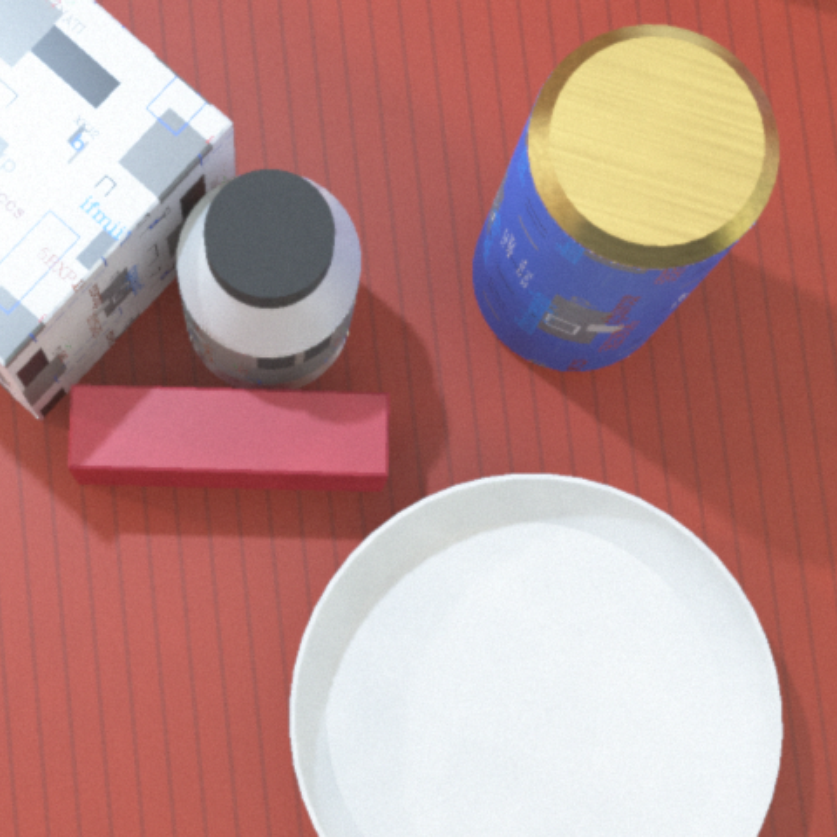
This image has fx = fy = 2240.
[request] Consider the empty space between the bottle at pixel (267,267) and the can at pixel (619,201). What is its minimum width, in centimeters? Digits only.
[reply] 3.3
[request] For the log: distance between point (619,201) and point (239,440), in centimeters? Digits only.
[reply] 13.2
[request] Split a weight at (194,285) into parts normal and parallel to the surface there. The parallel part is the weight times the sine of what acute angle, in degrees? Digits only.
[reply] 63
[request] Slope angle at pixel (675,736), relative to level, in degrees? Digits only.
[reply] 0
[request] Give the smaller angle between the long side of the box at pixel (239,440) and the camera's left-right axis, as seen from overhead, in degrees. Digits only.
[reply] 1
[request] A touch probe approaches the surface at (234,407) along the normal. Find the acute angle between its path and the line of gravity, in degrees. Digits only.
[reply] 0
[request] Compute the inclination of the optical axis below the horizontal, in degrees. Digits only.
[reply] 80
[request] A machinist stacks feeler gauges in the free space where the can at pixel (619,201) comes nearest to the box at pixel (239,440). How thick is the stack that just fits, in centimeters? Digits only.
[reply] 3.6
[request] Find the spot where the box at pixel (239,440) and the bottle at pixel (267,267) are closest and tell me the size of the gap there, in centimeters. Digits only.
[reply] 0.4
